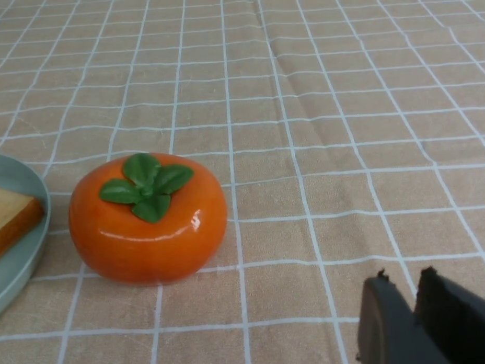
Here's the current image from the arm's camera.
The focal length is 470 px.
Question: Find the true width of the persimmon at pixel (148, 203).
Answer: 8.6 cm

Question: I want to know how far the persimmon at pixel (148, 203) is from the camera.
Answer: 24.9 cm

